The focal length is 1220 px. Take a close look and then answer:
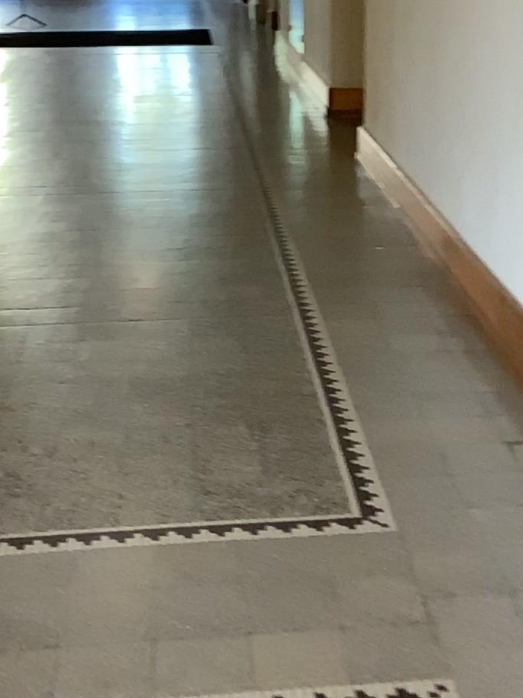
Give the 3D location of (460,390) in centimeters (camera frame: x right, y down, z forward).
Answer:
(63, 13, 389)

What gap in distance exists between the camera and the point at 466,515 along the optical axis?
3123 mm

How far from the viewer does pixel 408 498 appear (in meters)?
3.22

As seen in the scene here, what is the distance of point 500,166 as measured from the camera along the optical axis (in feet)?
13.6

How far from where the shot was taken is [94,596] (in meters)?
2.82

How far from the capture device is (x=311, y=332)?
14.5 ft

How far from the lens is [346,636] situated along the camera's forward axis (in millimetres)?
2654

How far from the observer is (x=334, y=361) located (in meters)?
4.14

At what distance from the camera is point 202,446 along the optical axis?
11.6 feet

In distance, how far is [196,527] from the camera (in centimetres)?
310
